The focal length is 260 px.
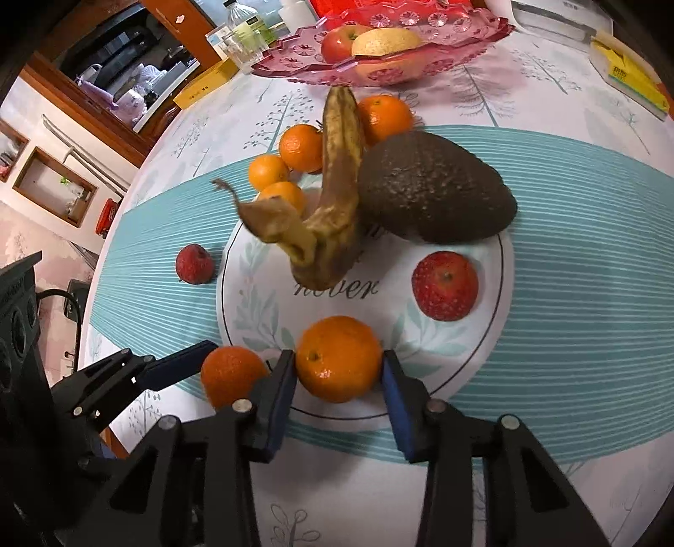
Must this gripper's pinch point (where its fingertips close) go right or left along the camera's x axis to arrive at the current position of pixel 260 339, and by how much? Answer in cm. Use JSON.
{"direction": "left", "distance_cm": 5.1}

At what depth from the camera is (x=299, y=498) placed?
0.117 m

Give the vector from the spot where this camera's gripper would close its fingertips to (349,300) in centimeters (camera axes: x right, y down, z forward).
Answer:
(0.6, -3.0, 1.6)

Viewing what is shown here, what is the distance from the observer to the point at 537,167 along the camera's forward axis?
12.4 cm

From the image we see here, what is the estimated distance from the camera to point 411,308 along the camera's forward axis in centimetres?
13.2

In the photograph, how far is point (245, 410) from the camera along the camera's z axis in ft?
0.241

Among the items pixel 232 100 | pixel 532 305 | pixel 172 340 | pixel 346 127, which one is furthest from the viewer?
pixel 232 100

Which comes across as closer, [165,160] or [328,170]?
[328,170]

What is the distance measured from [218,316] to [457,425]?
0.172 m

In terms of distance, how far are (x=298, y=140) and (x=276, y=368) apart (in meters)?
0.151

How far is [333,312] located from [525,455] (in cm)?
11.9

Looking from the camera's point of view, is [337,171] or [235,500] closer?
[235,500]

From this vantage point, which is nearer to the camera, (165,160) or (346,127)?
(346,127)

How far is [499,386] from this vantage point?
103mm

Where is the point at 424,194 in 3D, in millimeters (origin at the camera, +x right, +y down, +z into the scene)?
(37, -41, 102)

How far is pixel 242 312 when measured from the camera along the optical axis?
17.1 centimetres

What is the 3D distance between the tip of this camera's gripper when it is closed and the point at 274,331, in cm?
5.1

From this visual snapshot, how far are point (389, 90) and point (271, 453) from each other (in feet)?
0.946

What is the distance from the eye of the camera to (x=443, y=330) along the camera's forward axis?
122mm

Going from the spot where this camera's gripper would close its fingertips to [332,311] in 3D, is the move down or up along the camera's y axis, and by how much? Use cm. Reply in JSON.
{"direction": "up", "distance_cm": 2.4}

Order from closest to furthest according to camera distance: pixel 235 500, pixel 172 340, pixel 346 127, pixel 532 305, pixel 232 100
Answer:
1. pixel 235 500
2. pixel 532 305
3. pixel 346 127
4. pixel 172 340
5. pixel 232 100

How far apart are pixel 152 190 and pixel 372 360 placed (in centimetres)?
44.4

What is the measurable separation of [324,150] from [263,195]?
51 mm

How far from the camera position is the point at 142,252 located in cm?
26.8

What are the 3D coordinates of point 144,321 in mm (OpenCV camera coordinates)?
(-210, 34, 221)

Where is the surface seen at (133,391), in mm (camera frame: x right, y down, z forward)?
(-121, 61, 107)

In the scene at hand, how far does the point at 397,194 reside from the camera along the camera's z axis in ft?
0.350
